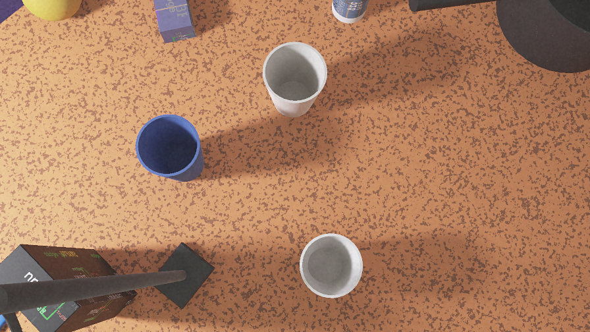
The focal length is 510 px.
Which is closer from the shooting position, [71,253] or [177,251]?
[71,253]

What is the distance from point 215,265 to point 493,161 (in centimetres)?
40.3

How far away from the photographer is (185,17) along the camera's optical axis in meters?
0.687

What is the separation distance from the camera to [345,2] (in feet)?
2.230

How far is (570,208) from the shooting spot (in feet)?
2.271

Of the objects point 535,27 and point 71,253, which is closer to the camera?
point 71,253

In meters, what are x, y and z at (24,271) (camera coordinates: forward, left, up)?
(0.468, 0.249, -0.097)

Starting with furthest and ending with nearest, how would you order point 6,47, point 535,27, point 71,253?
point 6,47
point 535,27
point 71,253

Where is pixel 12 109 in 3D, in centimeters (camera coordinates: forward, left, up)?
(69.4, 38.6, 7.7)

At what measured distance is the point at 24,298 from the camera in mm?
235

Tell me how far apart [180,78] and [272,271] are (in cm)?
29.5

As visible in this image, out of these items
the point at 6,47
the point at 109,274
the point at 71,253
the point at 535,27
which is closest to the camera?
the point at 71,253

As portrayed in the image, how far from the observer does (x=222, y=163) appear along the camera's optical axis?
2.261ft

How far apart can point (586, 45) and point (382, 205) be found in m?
0.325

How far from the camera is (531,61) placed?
2.388ft

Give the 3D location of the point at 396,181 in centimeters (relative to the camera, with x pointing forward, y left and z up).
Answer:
(69.2, -13.8, -2.1)

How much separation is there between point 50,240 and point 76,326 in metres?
0.192

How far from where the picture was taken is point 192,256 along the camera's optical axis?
65.0 centimetres

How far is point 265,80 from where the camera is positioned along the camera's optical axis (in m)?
0.607

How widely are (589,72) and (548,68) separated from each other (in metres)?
0.063

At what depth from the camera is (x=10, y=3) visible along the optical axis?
963mm

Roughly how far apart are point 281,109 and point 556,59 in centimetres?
38.3

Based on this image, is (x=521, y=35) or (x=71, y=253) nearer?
(x=71, y=253)
